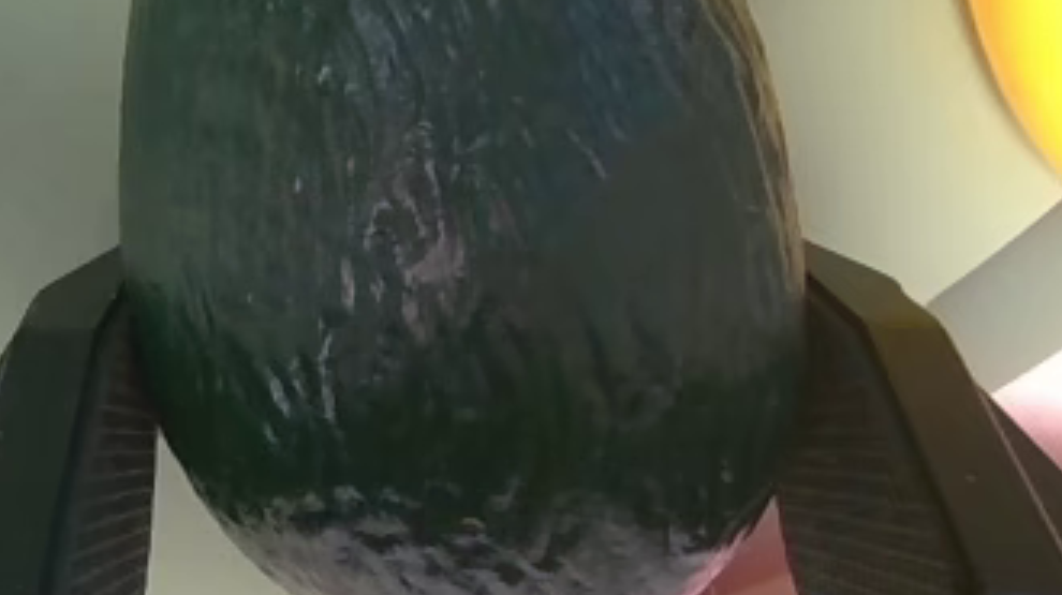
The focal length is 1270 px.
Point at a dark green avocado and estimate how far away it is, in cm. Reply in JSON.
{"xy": [461, 246], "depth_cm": 8.9}
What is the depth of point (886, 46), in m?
0.171
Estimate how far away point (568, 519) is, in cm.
9.5
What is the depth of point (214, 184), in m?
0.096
